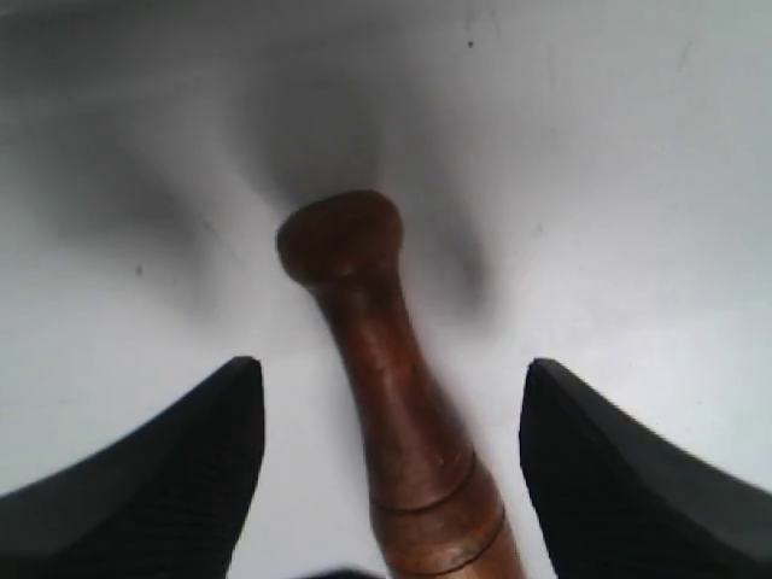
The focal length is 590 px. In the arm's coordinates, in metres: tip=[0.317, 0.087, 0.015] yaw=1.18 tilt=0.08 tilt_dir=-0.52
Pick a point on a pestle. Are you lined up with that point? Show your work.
Pestle: pixel (393, 410)
Where the gripper would land: (392, 420)
Offset right in the image ≈ 0.000 m
Offset up in the image ≈ 0.002 m
Image right, in the arm's axes = (cos(yaw), sin(yaw)) = (cos(1.18), sin(1.18)) = (0.381, 0.925)
Image up, in the arm's axes = (-sin(yaw), cos(yaw)) = (-0.925, 0.381)
Move = offset right × image right + offset up × image up = 0.000 × (0.381, 0.925) + 0.002 × (-0.925, 0.381) = (-0.002, 0.001) m
Target = tip + move = (0.317, 0.087) + (-0.002, 0.001) = (0.315, 0.088) m
Distance to move = √((-0.002)² + 0.001²) = 0.002 m
Lined up (within 0.02 m)? 0.002 < 0.02, so yes
